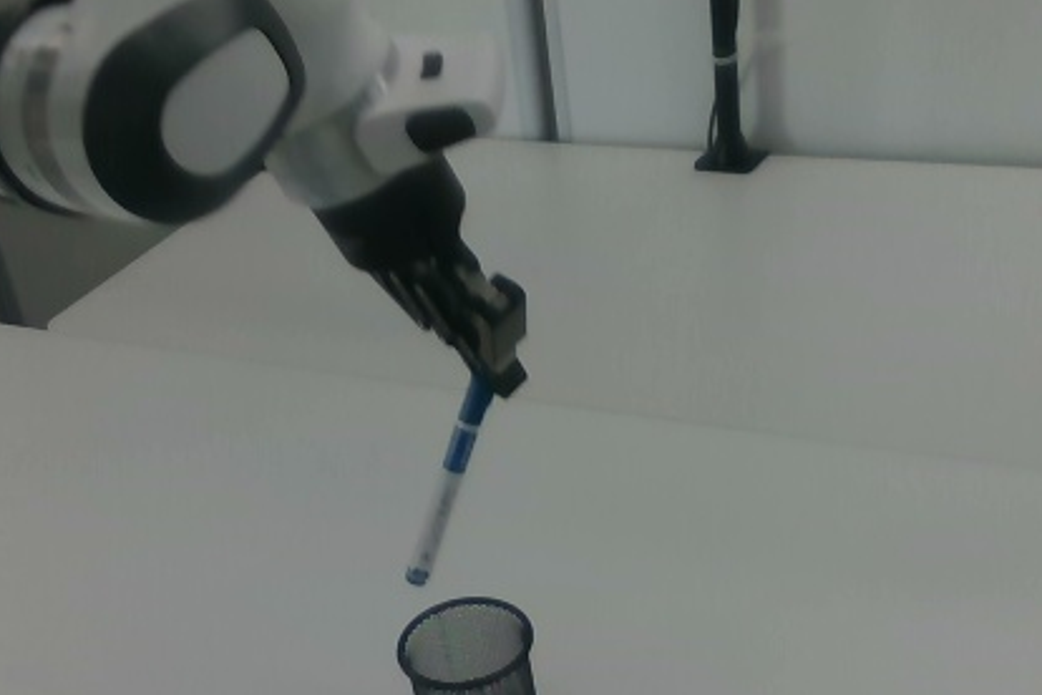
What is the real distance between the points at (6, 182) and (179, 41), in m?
0.13
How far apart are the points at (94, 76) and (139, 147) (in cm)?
3.3
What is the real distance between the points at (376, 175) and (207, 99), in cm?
12.0
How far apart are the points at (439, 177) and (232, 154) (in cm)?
14.7
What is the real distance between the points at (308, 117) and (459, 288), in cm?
13.1
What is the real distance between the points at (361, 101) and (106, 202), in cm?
13.6
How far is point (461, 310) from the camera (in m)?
0.84
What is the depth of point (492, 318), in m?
0.81
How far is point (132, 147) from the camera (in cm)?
64.3
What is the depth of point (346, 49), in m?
0.72
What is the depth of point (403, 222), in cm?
78.1
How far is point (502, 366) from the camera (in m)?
0.88
